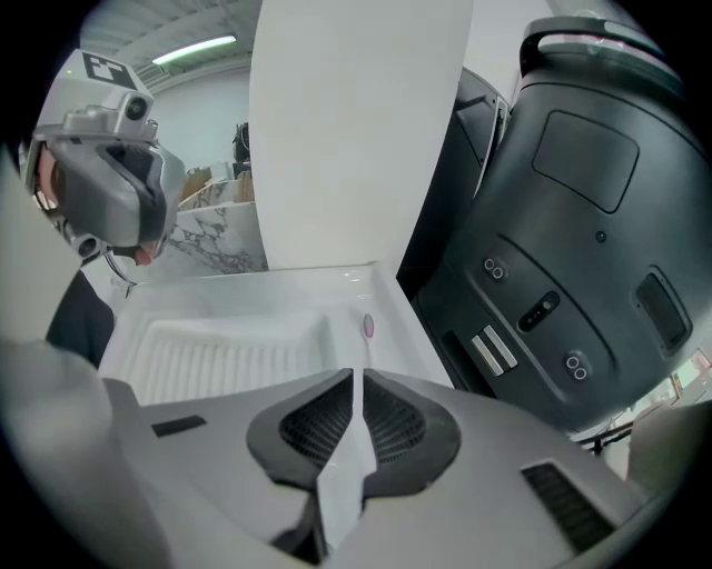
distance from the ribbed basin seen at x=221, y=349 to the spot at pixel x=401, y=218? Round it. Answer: 0.33 m.
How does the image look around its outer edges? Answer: The corners are black and the view is curved, as with a fisheye lens.
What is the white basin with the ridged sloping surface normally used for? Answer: Washing things, such as clothes
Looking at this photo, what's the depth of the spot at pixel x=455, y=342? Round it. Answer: 0.38 m.
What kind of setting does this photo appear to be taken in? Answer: It is an indoor space with pale walls and a strip light on the ceiling.
